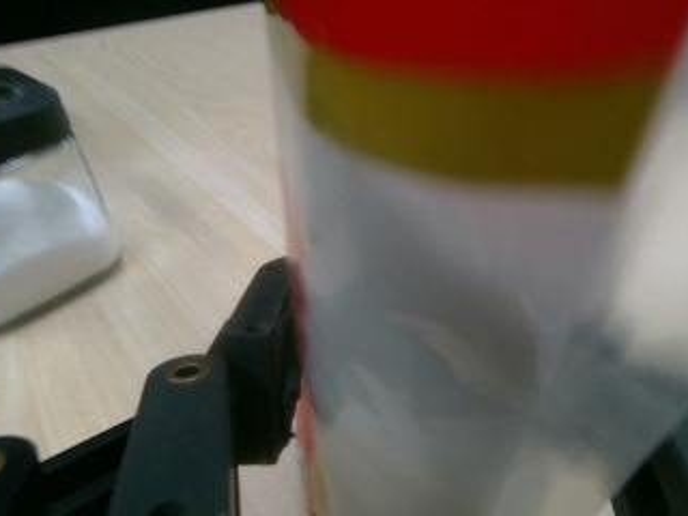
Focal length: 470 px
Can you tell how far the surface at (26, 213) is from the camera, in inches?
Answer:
It's 7.3in away.
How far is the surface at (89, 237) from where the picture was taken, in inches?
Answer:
It's about 8.2in away.
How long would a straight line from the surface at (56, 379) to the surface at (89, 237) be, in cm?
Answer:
Roughly 6.2cm in a straight line.
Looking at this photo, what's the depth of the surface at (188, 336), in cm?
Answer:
It's roughly 19.5cm from the lens.
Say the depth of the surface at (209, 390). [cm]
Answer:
Roughly 6.3cm from the viewpoint.
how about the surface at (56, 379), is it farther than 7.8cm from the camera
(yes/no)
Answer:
yes
